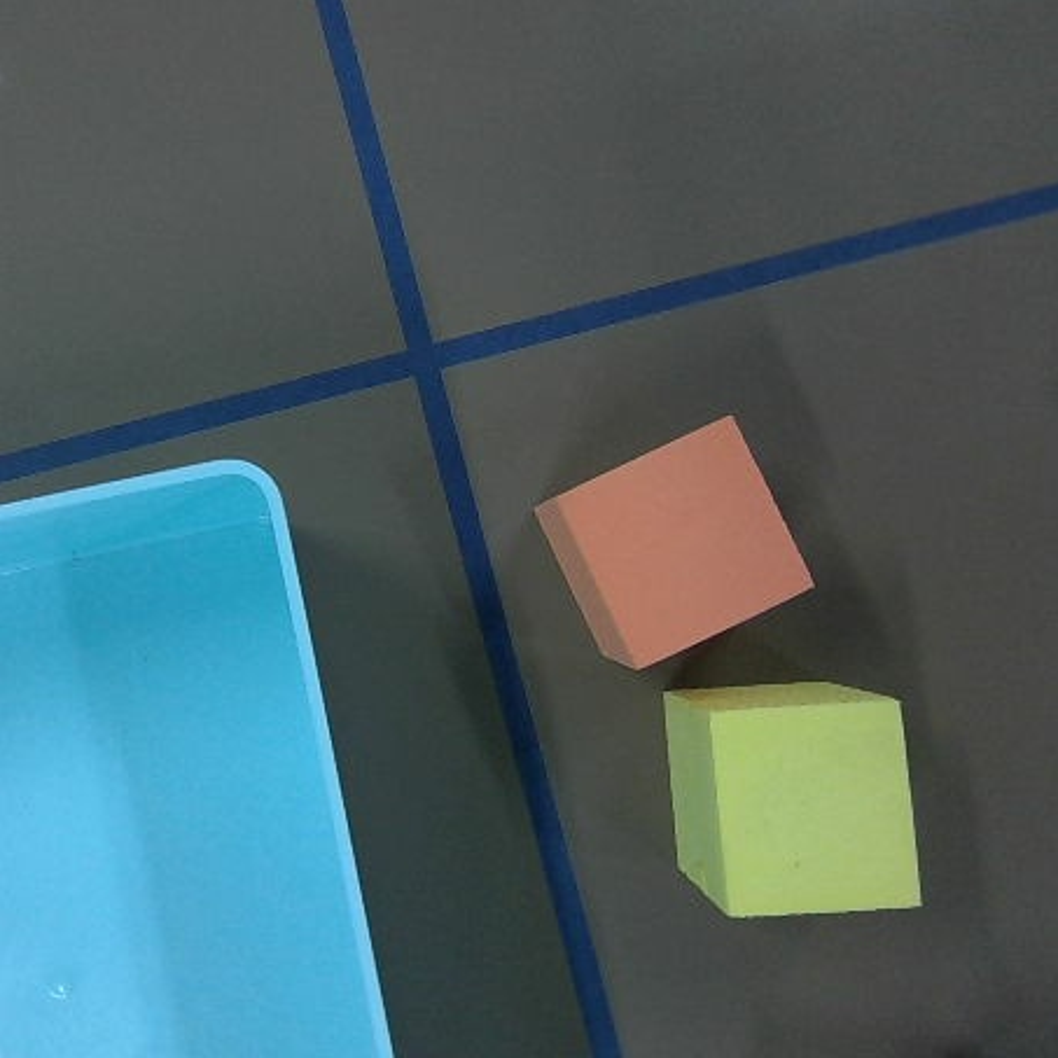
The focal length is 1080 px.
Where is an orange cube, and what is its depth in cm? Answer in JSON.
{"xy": [676, 545], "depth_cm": 34.6}
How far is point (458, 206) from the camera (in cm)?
41.2
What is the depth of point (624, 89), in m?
0.413
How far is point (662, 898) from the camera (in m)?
0.398
